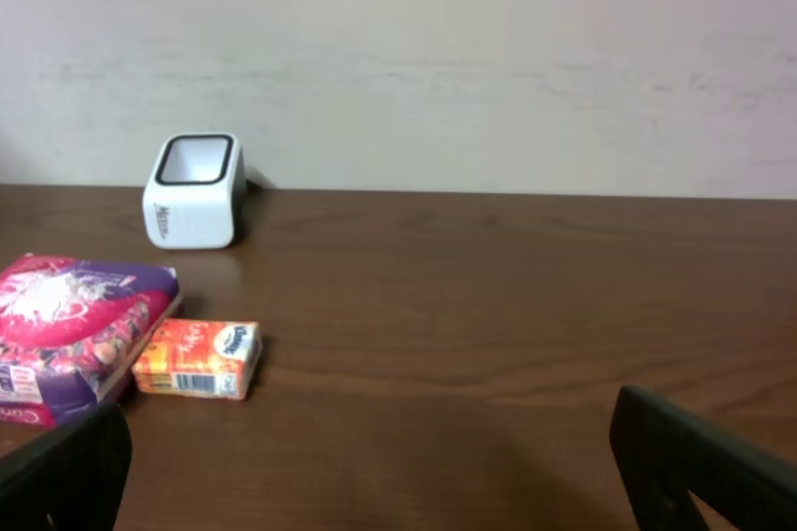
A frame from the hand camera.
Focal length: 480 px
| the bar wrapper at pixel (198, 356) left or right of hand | left |
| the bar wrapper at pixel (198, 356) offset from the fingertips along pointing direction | 7.1 in |
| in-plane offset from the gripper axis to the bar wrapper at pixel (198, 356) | left: 4.1 in, then down: 4.3 in |
